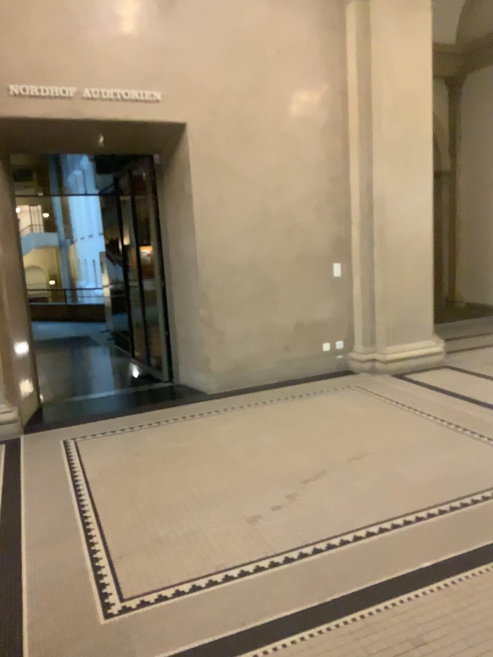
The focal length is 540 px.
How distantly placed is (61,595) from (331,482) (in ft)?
5.57

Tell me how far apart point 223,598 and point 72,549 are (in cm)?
91

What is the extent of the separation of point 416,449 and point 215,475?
4.67 ft

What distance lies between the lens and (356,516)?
3002 millimetres

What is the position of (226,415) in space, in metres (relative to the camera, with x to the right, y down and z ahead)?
(-0.18, 0.85, 4.89)

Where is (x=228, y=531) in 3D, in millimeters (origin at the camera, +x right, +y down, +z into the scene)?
(-91, 1129, 2916)

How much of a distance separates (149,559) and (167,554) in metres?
0.09

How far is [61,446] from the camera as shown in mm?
4293

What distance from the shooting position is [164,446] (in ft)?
13.8

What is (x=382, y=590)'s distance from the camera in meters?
2.36

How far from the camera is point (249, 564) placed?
2.61 meters

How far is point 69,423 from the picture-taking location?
16.2 feet

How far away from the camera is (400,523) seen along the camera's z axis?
2902 mm

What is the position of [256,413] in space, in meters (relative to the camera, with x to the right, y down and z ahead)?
(0.10, 0.83, 4.90)

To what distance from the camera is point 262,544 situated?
9.10 feet

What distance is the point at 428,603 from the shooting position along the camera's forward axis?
2264 mm
